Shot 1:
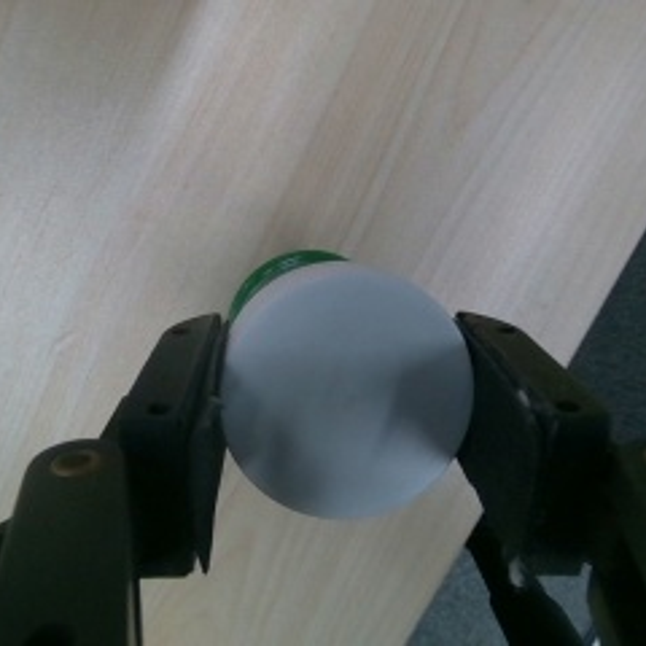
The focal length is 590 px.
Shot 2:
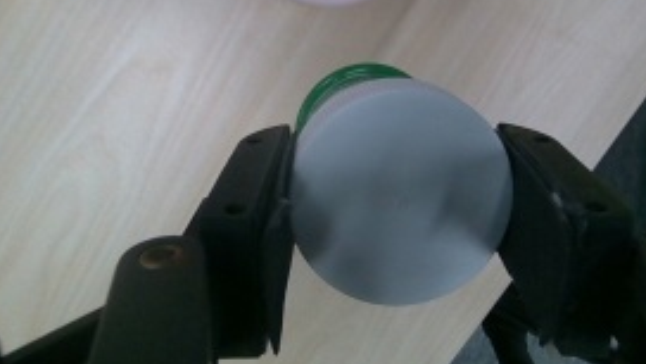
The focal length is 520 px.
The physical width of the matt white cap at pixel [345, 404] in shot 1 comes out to 0.040 metres.
